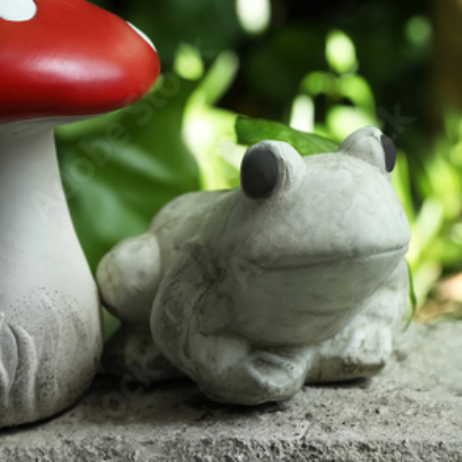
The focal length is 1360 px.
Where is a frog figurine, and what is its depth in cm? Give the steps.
Pixel: (267, 275)
Endpoints: (104, 357), (403, 209)
Span in pixels = √((403 − 104)² + (357 − 209)²) = 334 px
True span ≈ 16.0 cm
Distance = focal length × true span ÷ span in pixels = 1360 × 16.0 ÷ 334 = 65.1 cm
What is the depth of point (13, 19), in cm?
61.2
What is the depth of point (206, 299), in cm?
65.6
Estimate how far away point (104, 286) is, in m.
0.70
